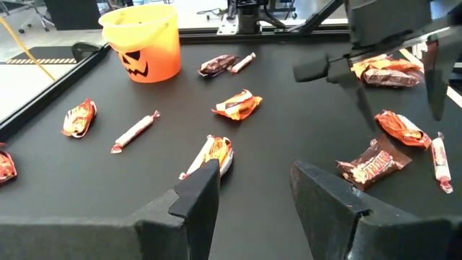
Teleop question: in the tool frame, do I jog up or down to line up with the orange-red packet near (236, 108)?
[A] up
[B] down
[B]
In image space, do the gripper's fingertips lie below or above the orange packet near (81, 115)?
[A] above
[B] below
[B]
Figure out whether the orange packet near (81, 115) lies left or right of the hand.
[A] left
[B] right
[A]
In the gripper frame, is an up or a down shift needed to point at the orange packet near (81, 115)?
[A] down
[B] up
[A]
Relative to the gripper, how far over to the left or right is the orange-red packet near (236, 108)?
Left 0.2 inches.
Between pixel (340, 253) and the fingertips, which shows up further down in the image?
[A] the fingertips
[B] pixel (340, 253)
[B]
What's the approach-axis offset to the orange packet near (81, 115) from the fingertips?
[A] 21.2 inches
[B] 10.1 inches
[B]
